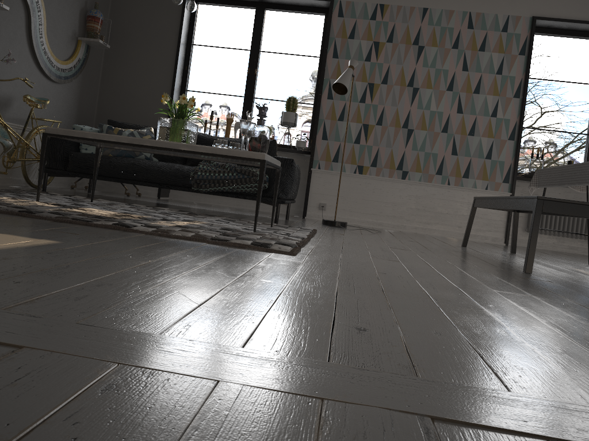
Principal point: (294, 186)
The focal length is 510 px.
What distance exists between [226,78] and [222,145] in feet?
117

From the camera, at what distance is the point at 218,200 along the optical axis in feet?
21.0

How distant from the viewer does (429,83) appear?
591 centimetres

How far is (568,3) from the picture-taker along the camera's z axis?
5.77 metres

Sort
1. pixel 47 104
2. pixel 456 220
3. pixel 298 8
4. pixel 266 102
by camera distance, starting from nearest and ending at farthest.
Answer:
pixel 47 104, pixel 456 220, pixel 298 8, pixel 266 102

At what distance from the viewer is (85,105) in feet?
19.9

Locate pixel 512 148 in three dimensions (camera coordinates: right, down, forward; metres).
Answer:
(2.48, -0.43, 5.79)

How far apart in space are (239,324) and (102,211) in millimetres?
2426

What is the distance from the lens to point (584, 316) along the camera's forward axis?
5.73 feet

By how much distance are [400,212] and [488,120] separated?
145 cm

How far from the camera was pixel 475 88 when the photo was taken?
19.2 ft

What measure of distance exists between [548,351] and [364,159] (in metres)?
4.81

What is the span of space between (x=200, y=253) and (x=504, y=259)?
2.60 metres

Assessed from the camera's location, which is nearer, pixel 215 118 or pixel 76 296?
pixel 76 296

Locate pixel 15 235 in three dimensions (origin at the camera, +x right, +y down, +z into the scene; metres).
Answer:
(-1.04, 0.19, 1.90)

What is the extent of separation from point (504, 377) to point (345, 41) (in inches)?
216

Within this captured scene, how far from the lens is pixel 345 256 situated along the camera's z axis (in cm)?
261

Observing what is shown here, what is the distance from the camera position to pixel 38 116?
17.1ft

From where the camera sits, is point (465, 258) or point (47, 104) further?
point (47, 104)

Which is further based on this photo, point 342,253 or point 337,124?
point 337,124

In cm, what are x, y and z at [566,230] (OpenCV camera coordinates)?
(318, 52, 595)

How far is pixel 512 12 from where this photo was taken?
5831mm

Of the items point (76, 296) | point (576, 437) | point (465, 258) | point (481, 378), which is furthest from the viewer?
point (465, 258)
